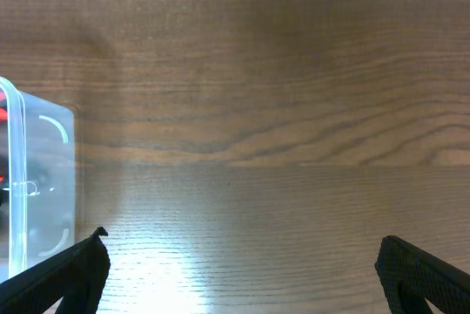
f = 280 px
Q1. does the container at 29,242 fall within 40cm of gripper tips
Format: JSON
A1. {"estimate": true}

